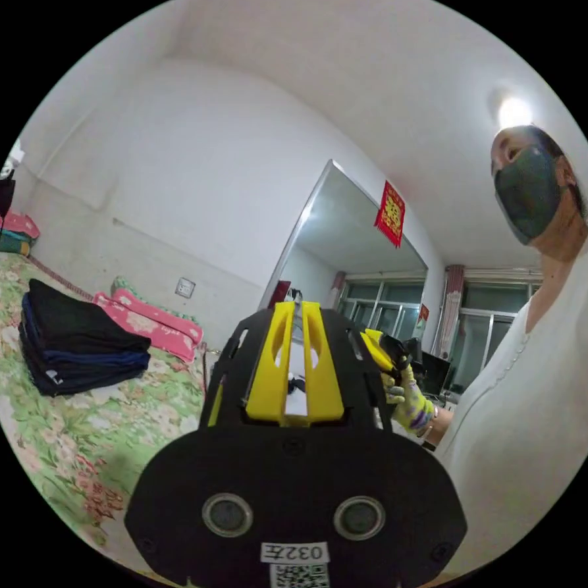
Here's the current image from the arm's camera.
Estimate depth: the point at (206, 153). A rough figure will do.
About 0.92 m.
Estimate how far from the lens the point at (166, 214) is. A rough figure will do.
It's 0.86 m away.
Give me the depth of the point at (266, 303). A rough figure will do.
Around 1.14 m.
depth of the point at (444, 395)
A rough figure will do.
Somewhere near 1.83 m.
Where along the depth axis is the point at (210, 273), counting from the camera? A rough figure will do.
I'd say 0.99 m.
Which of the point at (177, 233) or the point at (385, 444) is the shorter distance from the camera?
the point at (385, 444)
